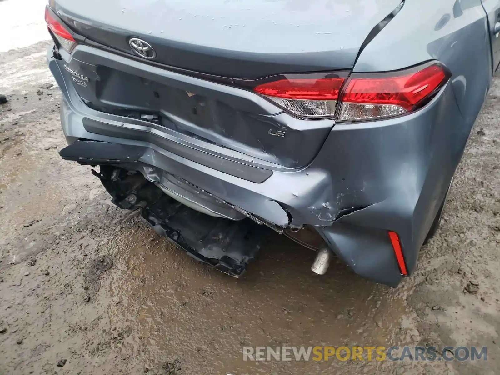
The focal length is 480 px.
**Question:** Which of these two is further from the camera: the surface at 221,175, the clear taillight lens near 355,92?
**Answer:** surface at 221,175

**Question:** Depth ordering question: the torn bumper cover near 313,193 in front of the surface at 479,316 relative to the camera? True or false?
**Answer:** true

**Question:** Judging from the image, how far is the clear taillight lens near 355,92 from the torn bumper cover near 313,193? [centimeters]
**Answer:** 39.5

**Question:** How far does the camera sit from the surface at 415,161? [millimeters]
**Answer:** 1715

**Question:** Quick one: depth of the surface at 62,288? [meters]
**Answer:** 2.611

